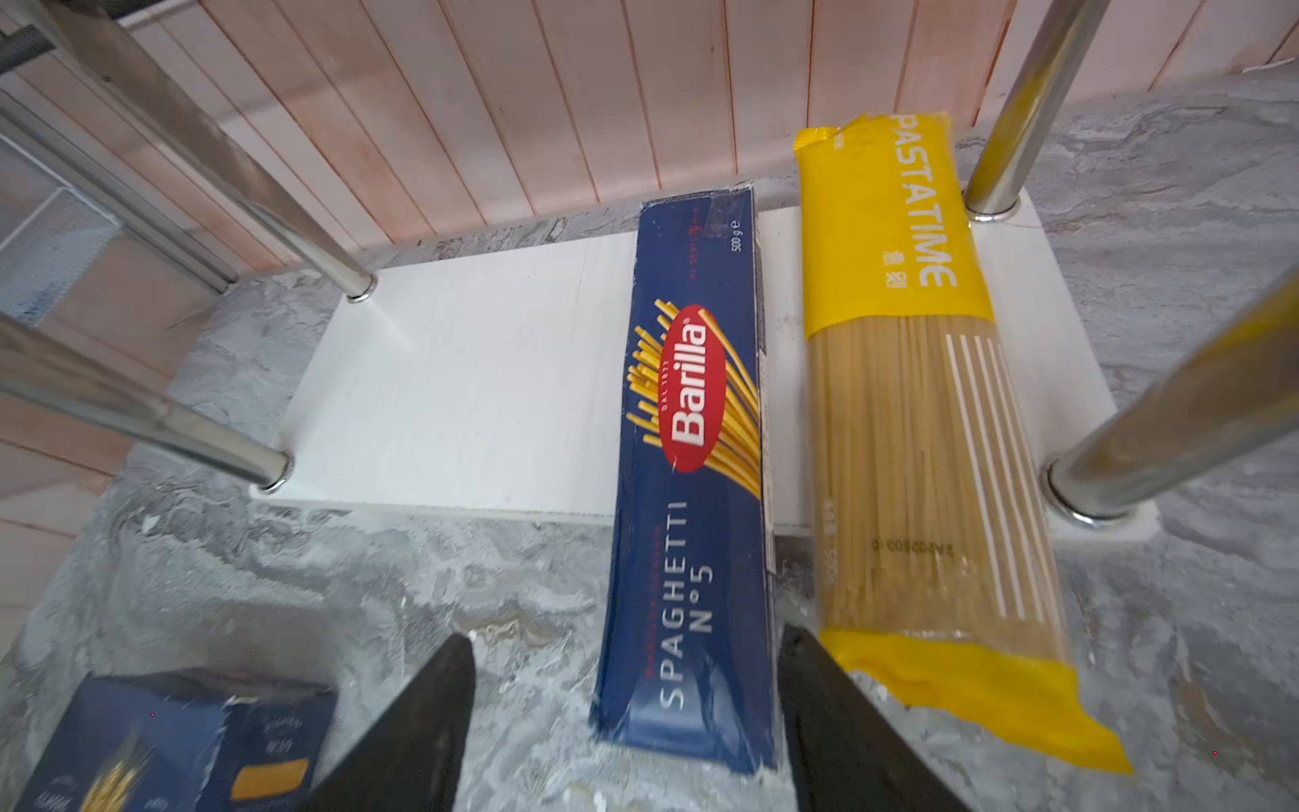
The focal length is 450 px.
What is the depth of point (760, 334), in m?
0.231
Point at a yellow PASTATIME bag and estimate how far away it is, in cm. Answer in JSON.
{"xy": [914, 421], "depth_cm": 19.3}
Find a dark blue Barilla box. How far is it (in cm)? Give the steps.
Location: (692, 457)
Edges: (672, 198), (683, 755)
Apparent size = sqrt((683 - 672)^2 + (755 - 198)^2) = 557 px
Real size: about 27.1 cm
Distance from the camera = focal length * real size / apparent size = 450 * 27.1 / 557 = 21.9 cm
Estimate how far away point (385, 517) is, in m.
0.365
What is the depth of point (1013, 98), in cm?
21.4
